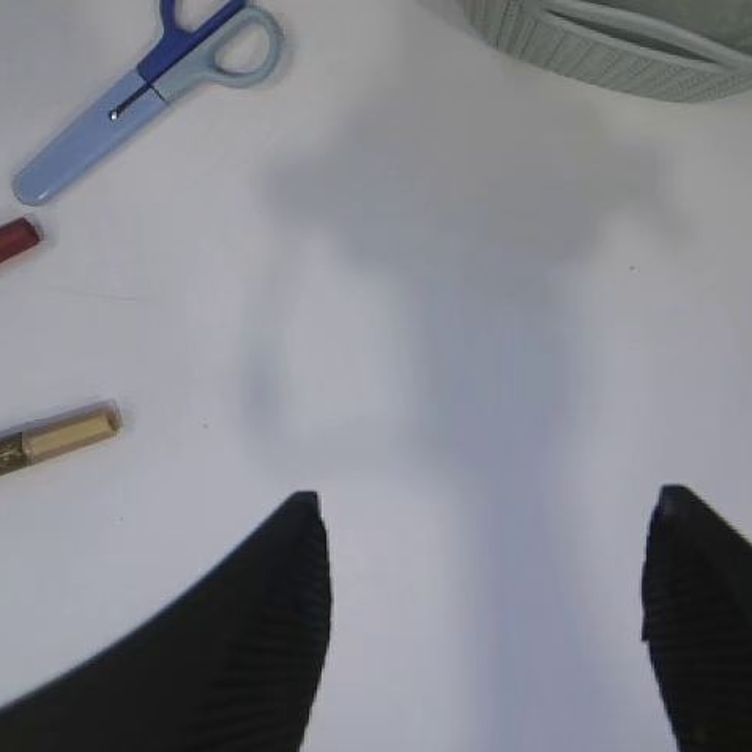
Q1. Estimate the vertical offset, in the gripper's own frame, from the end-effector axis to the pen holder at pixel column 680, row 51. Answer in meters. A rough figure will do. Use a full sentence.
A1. The up/down offset of the pen holder at pixel column 680, row 51 from the tool axis, in the tool frame, is 0.06 meters up.

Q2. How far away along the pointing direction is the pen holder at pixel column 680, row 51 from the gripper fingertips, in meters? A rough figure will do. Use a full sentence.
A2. To be level with the pen holder at pixel column 680, row 51, the gripper must still advance 0.18 meters.

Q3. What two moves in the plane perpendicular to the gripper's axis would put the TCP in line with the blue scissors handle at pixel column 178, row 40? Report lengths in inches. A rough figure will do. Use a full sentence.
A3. To center the blue scissors handle at pixel column 178, row 40 on the tool axis, the gripper moves 5 inches left and 2 inches up.

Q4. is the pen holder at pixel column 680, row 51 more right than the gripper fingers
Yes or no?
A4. Yes.

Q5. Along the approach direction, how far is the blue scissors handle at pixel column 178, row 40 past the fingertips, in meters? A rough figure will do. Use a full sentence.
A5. The axial distance from the jaws to the blue scissors handle at pixel column 178, row 40 is 0.24 meters.

